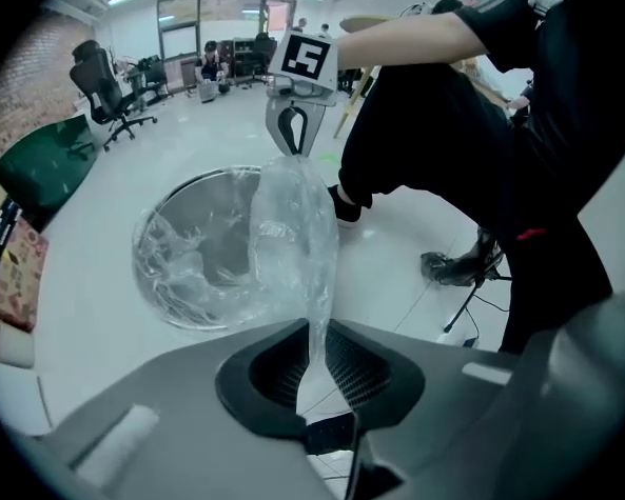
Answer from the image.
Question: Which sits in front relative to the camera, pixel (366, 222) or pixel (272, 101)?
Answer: pixel (272, 101)

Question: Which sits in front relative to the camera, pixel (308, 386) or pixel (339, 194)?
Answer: pixel (308, 386)

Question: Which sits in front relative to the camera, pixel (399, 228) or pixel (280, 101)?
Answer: pixel (280, 101)

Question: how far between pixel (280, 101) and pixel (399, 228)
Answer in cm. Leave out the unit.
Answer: 64.6

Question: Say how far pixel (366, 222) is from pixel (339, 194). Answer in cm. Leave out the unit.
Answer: 19.7

